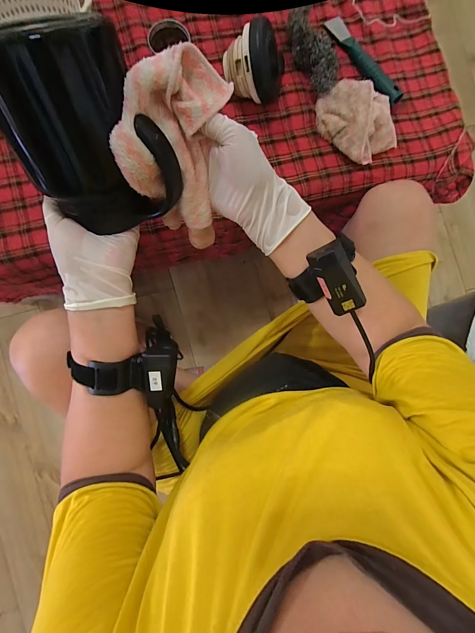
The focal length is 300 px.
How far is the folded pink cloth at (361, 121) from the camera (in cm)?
43.6
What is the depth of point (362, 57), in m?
0.444
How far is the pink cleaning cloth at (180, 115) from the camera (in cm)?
29.1
